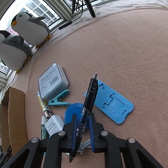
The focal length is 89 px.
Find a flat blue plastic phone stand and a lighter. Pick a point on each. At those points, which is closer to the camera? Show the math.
Flat blue plastic phone stand: pixel (109, 103), depth ≈ 12.8 cm
Lighter: pixel (43, 104), depth ≈ 17.6 cm
Depths: 12.8 < 17.6
Answer: flat blue plastic phone stand
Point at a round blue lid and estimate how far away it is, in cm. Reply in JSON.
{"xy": [72, 111], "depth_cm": 14.5}
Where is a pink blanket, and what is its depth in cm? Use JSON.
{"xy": [132, 50], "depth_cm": 13.7}
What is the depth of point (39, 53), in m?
0.323
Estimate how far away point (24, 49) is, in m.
0.330
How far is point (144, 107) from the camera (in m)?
0.107
